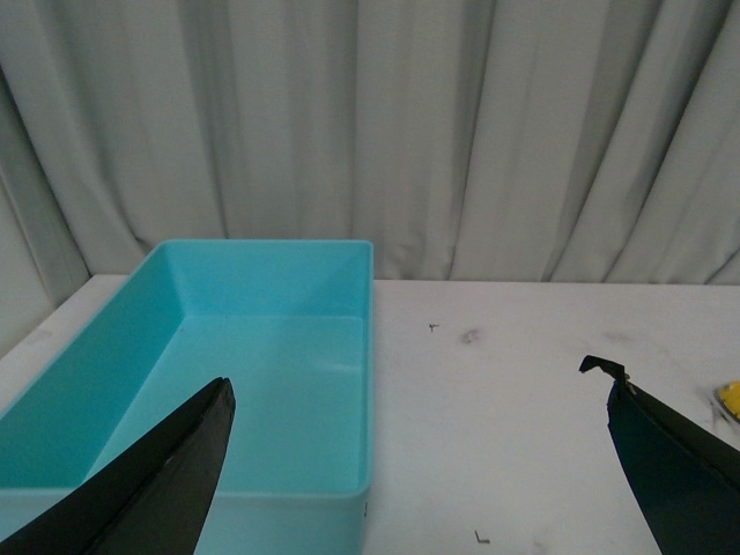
the teal bin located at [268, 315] ahead of fingertips along the gripper's pointing direction (inches):
14
the teal bin left or right of hand:
left
